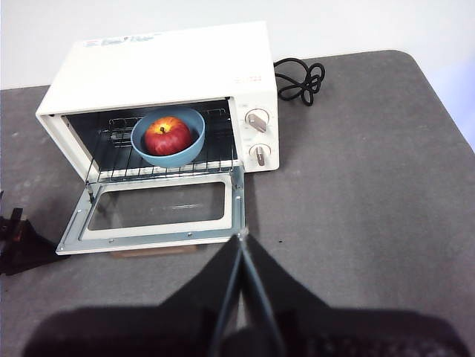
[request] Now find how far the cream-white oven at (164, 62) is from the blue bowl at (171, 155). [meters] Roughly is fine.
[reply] 0.16 m
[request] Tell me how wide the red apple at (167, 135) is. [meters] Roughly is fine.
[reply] 0.08 m
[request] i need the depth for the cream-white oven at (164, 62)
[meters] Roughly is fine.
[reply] 0.54 m
